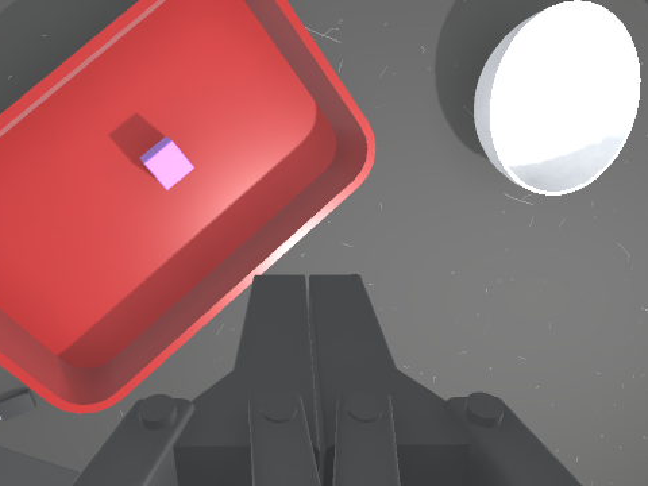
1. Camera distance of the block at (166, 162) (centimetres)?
About 37.3 centimetres
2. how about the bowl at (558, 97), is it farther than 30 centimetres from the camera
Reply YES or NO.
YES
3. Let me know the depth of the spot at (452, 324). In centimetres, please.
About 56.1 centimetres
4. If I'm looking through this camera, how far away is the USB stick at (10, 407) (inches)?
About 15.9 inches
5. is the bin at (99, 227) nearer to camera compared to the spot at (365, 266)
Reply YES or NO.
YES
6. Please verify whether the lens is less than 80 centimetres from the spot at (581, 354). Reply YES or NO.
YES
